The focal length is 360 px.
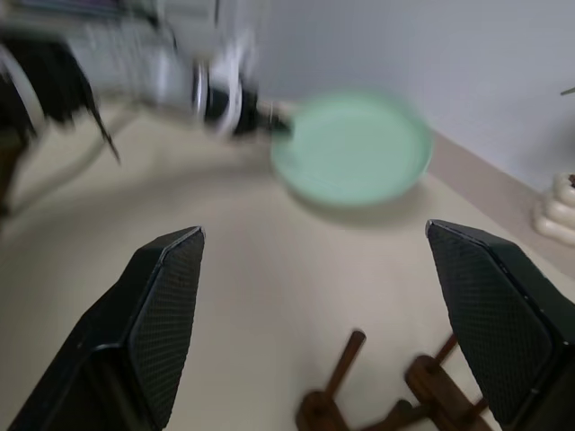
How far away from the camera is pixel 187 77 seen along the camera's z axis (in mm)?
350

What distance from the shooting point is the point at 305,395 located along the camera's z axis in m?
0.23

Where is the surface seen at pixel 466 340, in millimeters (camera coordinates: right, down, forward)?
(42, 28, 81)

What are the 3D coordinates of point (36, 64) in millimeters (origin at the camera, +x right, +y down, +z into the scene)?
(-181, -113, 256)

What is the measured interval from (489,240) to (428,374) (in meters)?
0.23

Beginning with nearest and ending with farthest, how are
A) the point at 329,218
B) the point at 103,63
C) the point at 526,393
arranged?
the point at 526,393, the point at 103,63, the point at 329,218

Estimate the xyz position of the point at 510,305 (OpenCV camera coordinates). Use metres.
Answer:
(0.042, 0.016, 0.066)

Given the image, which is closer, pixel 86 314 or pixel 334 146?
pixel 86 314

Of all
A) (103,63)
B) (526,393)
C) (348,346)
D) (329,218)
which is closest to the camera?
(526,393)

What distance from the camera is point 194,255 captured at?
0.09 m

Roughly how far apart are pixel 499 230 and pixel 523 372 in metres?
0.49

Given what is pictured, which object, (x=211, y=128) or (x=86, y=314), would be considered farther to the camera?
(x=211, y=128)

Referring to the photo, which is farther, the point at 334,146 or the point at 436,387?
the point at 334,146

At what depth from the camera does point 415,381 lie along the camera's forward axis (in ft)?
0.87

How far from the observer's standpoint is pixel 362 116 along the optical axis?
481 millimetres

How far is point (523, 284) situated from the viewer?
0.212ft

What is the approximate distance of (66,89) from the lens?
27.2cm

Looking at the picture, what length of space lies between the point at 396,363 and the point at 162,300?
26.1cm

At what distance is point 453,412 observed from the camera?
0.24 meters

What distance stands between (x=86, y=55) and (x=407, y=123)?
14.41 inches

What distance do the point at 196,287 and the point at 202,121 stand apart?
0.32 metres

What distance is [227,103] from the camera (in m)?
0.38
